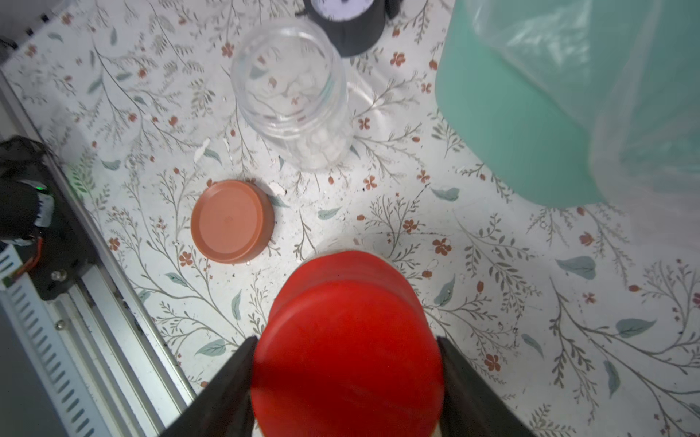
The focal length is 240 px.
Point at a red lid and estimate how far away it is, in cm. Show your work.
Pixel: (348, 363)
Endpoints: (258, 343), (436, 343)
Apparent span = 436 - 258 = 178 px
Physical span ≈ 5.9 cm
Depth = focal length × physical span / apparent span = 240 × 5.9 / 178 = 8.0 cm
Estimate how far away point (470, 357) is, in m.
0.226
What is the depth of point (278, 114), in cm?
17.1
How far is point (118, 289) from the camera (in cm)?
28.1
